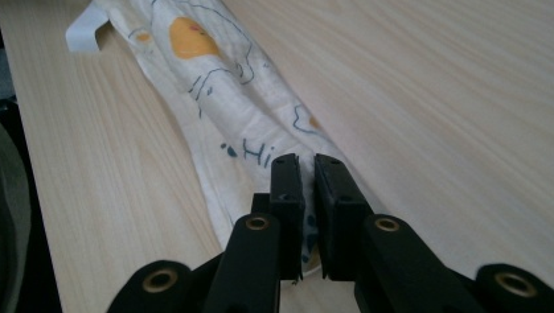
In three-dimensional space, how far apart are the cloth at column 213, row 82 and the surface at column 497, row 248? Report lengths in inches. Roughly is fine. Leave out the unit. 7
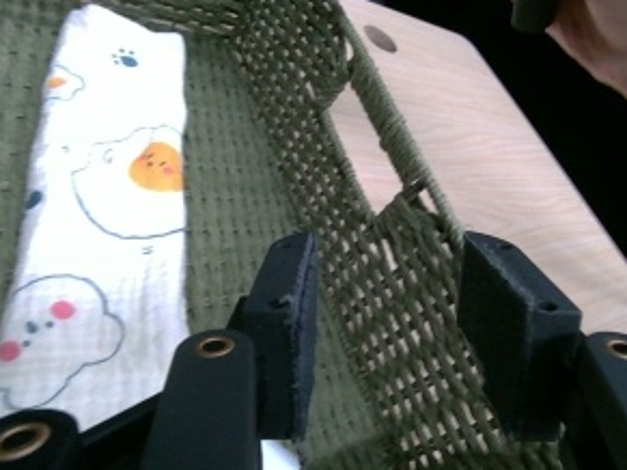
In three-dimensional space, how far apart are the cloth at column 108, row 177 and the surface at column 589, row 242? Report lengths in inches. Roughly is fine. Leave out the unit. 22
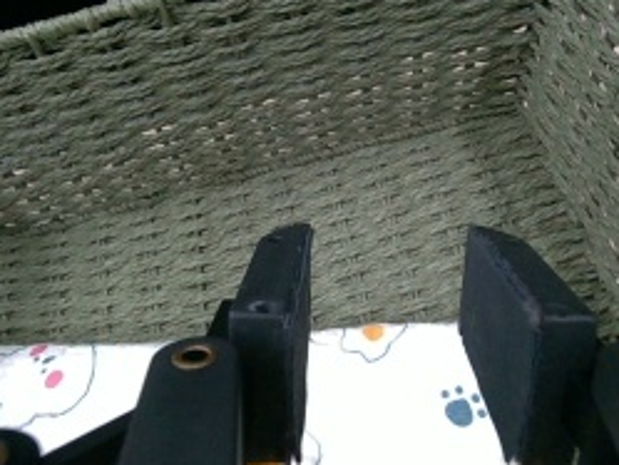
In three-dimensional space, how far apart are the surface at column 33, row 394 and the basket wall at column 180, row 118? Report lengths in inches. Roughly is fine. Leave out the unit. 5
